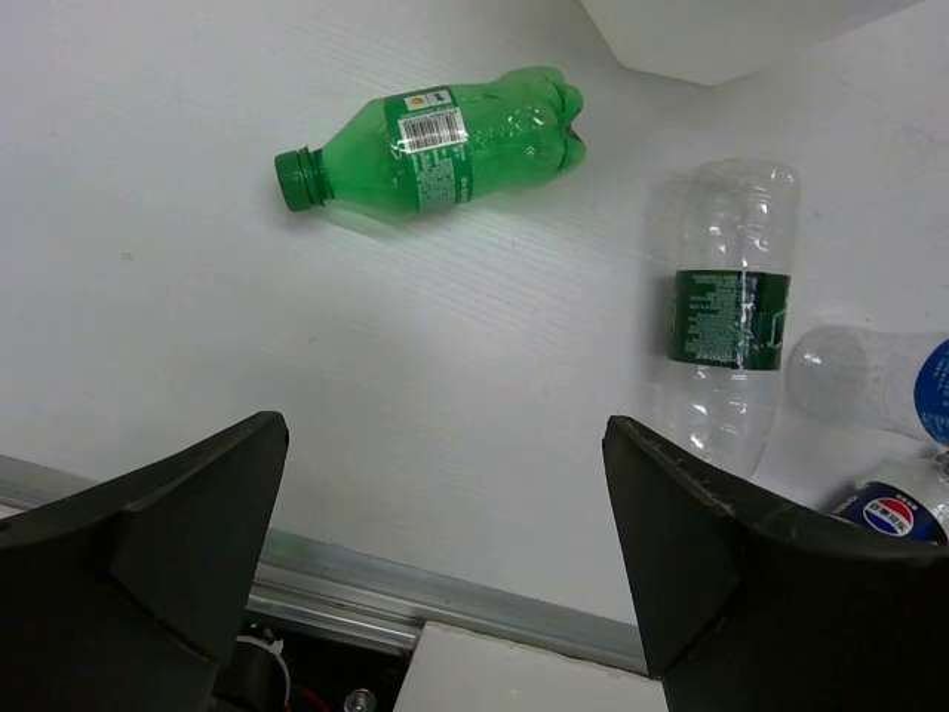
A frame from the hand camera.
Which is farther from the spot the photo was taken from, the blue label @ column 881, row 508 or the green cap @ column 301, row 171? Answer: blue label
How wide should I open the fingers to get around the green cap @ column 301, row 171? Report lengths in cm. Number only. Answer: 2.2
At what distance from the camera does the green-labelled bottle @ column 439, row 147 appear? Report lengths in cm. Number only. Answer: 27.7
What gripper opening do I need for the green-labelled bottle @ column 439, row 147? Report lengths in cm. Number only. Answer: 5.6
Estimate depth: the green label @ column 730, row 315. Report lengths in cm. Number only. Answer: 31.8
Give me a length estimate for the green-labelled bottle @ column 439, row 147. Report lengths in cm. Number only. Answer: 15.4
